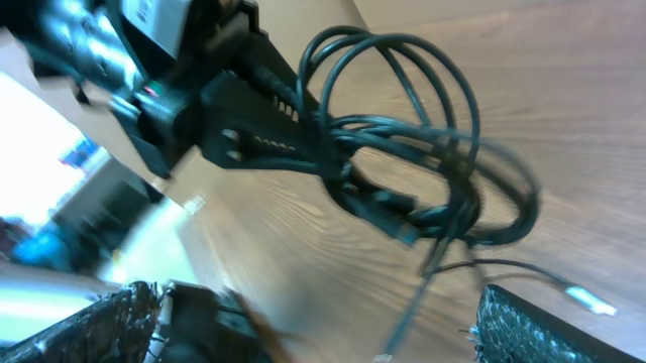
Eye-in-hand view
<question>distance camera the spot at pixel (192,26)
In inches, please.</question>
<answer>5.6in from the camera.</answer>
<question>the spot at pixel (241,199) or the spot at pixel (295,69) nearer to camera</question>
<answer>The spot at pixel (241,199) is closer.</answer>
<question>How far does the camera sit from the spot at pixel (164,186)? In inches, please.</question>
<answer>Looks like 33.4in.</answer>
